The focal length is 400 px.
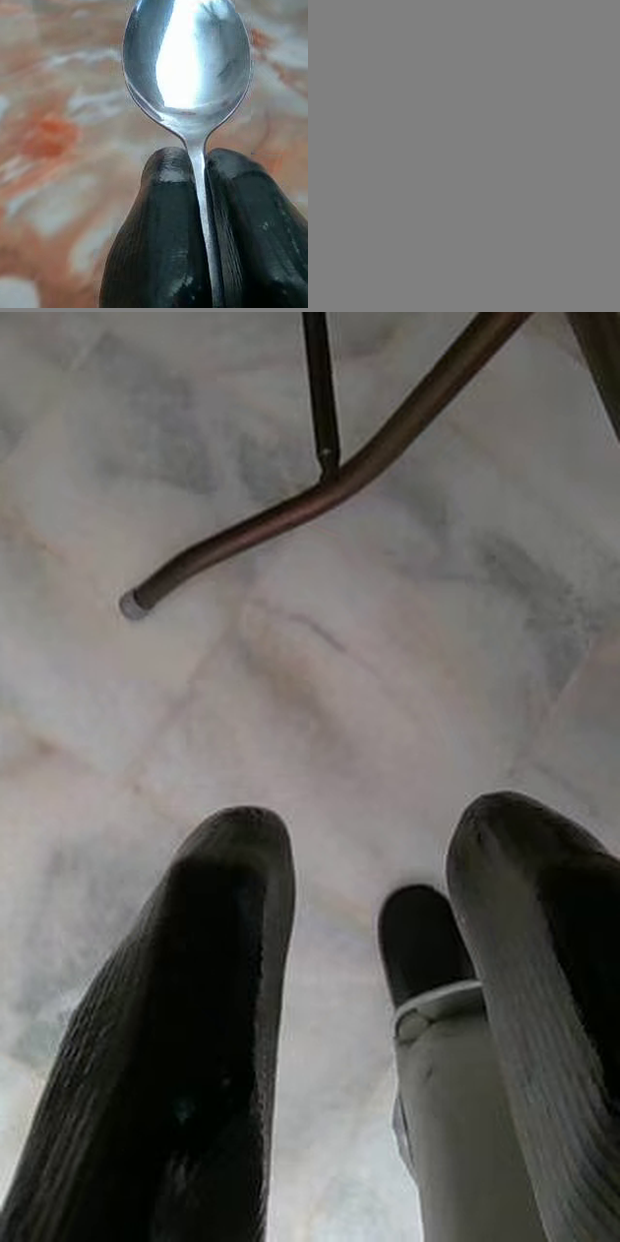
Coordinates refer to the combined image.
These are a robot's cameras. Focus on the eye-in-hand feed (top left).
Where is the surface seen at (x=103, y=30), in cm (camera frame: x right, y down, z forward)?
(-4.6, -11.2, 35.9)

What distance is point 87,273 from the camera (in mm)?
168

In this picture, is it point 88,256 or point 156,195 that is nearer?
point 156,195

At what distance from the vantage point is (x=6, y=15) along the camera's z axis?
0.395m

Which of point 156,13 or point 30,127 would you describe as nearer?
point 156,13

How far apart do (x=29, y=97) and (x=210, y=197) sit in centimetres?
21.8

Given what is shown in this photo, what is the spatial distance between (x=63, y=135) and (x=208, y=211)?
17.0 cm

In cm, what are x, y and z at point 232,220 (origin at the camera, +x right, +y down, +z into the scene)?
(1.4, 1.2, 7.2)

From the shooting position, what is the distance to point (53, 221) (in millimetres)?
189

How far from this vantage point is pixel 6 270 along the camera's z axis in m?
0.170

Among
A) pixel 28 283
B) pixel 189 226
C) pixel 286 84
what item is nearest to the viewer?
pixel 189 226

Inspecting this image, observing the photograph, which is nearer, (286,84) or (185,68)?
(185,68)

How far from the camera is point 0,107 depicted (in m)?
0.265

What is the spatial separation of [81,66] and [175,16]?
0.650 ft

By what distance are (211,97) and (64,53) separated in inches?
9.17

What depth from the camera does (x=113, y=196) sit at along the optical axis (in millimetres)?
201

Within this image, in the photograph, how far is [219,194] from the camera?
80 mm

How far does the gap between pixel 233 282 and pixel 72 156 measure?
169 millimetres

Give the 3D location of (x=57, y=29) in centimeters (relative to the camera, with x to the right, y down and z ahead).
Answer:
(-8.9, -11.5, 36.4)

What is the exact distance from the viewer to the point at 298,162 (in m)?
0.216

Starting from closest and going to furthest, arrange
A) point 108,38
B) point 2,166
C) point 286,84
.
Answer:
point 2,166, point 286,84, point 108,38

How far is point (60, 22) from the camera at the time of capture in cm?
37.8

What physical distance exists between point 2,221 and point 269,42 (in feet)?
0.838
